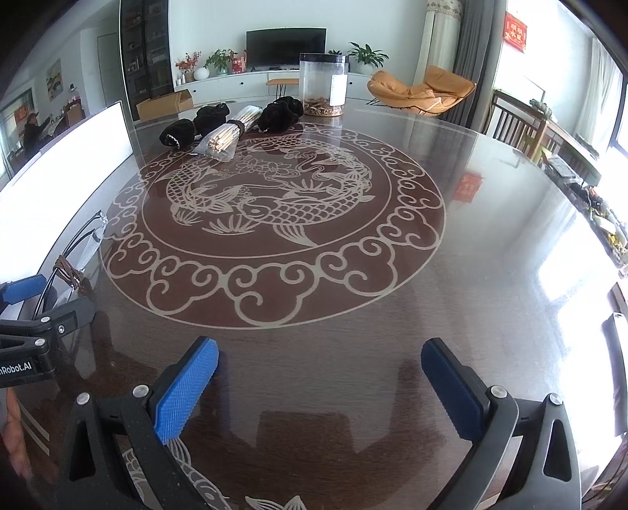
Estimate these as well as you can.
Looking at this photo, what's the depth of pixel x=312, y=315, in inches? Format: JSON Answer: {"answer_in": 5.1}
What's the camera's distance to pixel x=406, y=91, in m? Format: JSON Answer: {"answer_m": 1.539}
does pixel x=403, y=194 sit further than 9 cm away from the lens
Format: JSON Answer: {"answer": true}
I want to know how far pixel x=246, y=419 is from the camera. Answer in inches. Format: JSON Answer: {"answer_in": 3.6}
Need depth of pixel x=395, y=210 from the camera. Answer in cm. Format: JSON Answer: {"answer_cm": 19.0}
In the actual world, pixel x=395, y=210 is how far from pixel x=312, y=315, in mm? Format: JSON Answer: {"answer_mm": 117}
